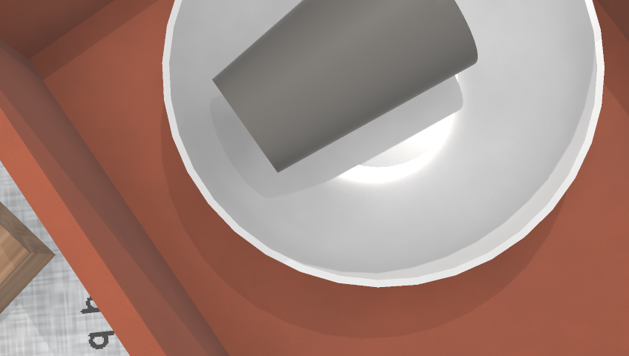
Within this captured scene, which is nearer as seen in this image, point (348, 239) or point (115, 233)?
point (115, 233)

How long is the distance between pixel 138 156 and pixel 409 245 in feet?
0.450

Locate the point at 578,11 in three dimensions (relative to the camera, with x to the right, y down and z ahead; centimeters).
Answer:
(11.3, -7.1, 40.5)

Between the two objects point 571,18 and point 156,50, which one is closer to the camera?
point 571,18

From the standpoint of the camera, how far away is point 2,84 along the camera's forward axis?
1.203ft

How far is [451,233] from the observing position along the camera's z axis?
0.418m

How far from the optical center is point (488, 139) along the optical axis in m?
0.438

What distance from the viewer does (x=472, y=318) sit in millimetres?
438

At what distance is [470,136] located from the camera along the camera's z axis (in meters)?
0.442

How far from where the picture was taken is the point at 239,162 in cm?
42.9

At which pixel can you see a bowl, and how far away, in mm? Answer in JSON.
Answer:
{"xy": [406, 163], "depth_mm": 443}

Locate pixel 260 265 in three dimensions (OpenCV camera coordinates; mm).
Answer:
(-25, 41, 445)

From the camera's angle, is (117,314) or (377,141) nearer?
(117,314)

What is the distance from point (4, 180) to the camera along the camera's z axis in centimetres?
45.8

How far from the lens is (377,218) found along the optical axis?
433mm

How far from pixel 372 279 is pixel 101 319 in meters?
0.140

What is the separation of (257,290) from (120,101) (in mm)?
112

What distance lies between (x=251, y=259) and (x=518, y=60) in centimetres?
15.5
